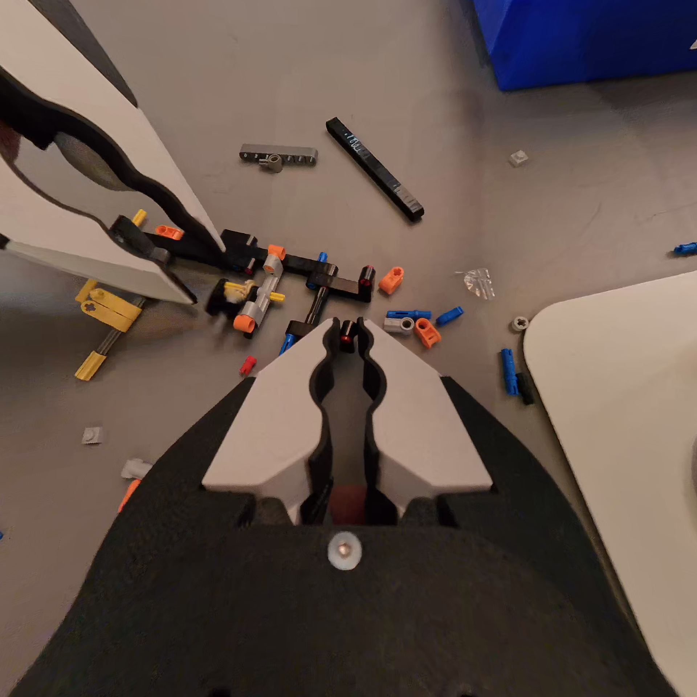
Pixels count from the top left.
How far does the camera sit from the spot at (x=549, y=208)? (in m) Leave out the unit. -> 0.182
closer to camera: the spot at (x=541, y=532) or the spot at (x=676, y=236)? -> spot at (x=541, y=532)
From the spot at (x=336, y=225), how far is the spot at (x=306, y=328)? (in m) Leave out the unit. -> 0.076
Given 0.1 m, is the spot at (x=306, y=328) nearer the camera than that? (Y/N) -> N
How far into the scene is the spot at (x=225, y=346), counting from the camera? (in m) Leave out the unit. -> 0.169
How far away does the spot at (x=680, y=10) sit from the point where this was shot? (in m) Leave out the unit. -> 0.170
